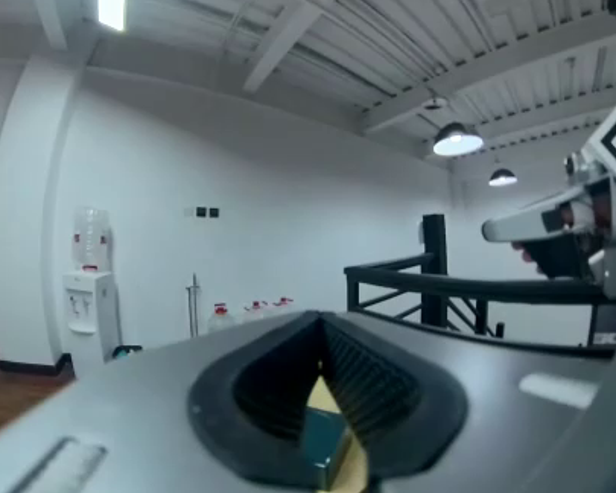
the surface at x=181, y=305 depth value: 65.6 in
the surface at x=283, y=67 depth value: 75.5 in
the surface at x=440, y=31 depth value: 51.0 in
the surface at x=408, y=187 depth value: 122.1 in
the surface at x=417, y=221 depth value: 127.0 in
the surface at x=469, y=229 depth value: 144.3 in
